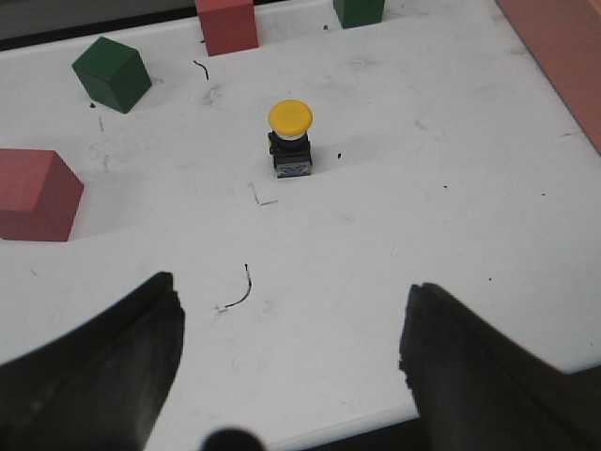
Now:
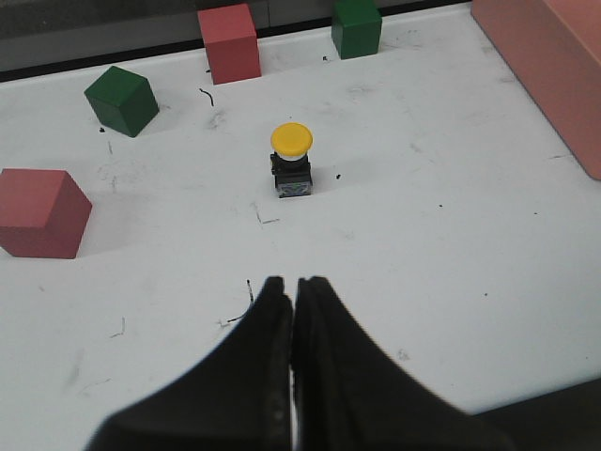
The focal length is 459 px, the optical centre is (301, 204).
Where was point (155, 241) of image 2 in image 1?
[149, 223]
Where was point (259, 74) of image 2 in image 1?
[257, 45]
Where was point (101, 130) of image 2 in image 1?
[92, 105]
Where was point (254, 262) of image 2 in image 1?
[251, 246]
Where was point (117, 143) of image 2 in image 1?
[109, 119]
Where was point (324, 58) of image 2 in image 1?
[325, 27]
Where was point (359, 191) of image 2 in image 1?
[360, 171]
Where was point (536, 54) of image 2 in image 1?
[549, 24]
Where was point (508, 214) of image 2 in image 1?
[515, 196]
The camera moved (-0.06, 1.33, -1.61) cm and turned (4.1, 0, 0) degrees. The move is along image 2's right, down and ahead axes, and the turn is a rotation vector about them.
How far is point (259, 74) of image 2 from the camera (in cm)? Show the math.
In image 1: (257, 45)
Lens distortion: small
Corrected for the turn = (257, 45) rotated by (-4.1, 0, 0) degrees = (258, 81)
Disparity in y = 81 - 74 = 7 px, too small to triangulate
Depth by eye ≈ 56.2 cm
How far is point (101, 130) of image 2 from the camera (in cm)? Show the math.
In image 1: (92, 105)
Lens distortion: small
Corrected for the turn = (92, 105) rotated by (-4.1, 0, 0) degrees = (95, 139)
Disparity in y = 139 - 130 = 9 px, too small to triangulate
Depth by eye ≈ 52.2 cm
